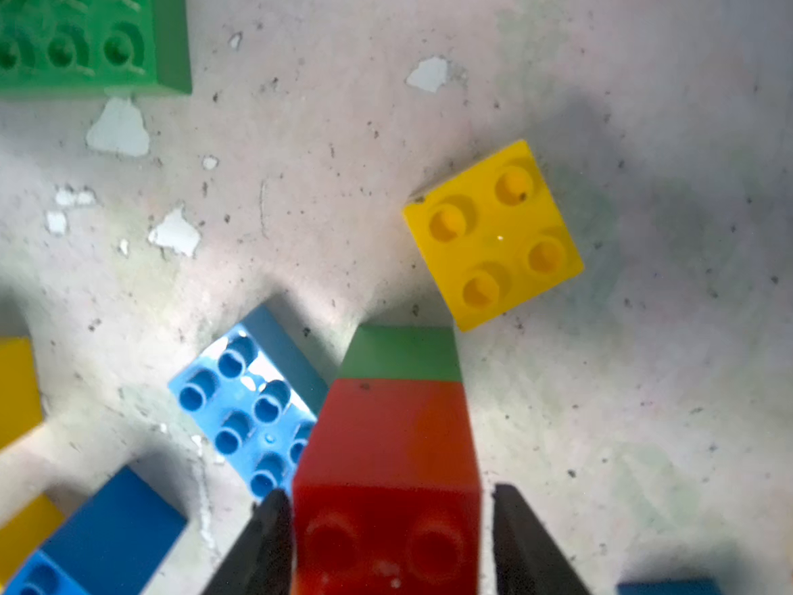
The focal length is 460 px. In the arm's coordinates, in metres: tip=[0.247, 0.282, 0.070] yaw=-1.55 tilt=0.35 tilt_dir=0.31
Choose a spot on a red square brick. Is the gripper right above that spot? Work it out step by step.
Red square brick: at (386, 430)
Going straight down, the gripper lands at: (384, 507)
Gap right in the image ~ 0.000 m
Gap up in the image ~ 0.017 m
Image right, in the arm's axes = (cos(yaw), sin(yaw)) = (cos(-1.55), sin(-1.55)) = (0.021, -1.000)
Image up, in the arm's axes = (-sin(yaw), cos(yaw)) = (1.000, 0.021)
Move = gap right * image right + gap up * image up = 0.000 * (0.021, -1.000) + 0.017 * (1.000, 0.021) = (0.017, 0.000) m
Goal = tip + move = (0.247, 0.282) + (0.017, 0.000) = (0.264, 0.282) m
Length of the move = sqrt(0.017**2 + 0.000**2) = 0.017 m
Lined up (within 0.02 m)? 0.017 < 0.02, so yes
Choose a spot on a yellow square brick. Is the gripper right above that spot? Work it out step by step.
Yellow square brick: at (491, 234)
Going straight down, the gripper lands at: (384, 507)
Gap right in the image ~ 0.022 m
Gap up in the image ~ 0.052 m
Image right, in the arm's axes = (cos(yaw), sin(yaw)) = (cos(-1.55), sin(-1.55)) = (0.021, -1.000)
Image up, in the arm's axes = (-sin(yaw), cos(yaw)) = (1.000, 0.021)
Move = gap right * image right + gap up * image up = 0.022 * (0.021, -1.000) + 0.052 * (1.000, 0.021) = (0.052, -0.021) m
Goal = tip + move = (0.247, 0.282) + (0.052, -0.021) = (0.299, 0.261) m
Length of the move = sqrt(0.052**2 + (-0.021)**2) = 0.056 m
Lined up (within 0.02 m)? 0.056 >= 0.02, so no
